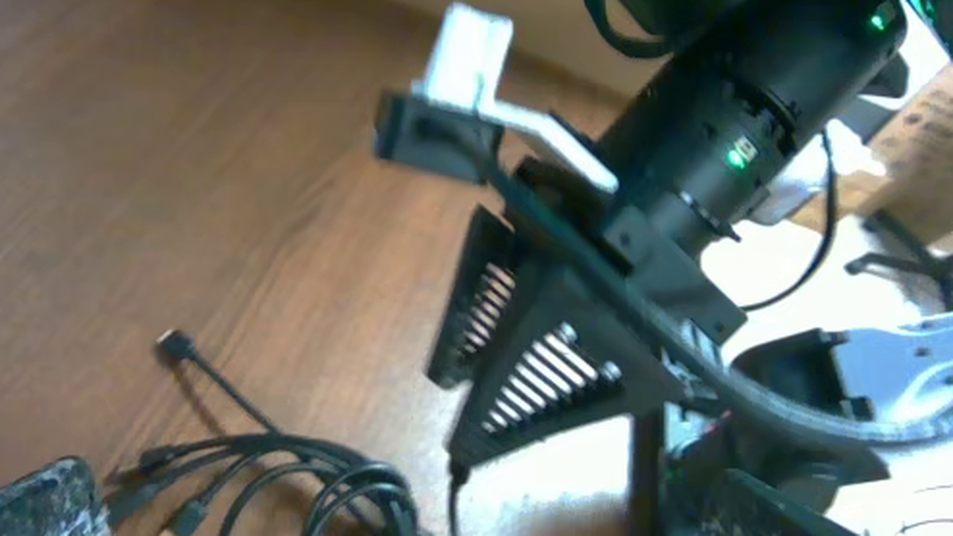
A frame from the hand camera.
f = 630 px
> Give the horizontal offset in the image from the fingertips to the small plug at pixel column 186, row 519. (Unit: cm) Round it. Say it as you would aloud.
left by thirteen centimetres
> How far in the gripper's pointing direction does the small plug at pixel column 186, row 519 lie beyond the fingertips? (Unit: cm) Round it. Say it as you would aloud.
nineteen centimetres
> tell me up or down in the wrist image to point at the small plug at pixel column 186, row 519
down
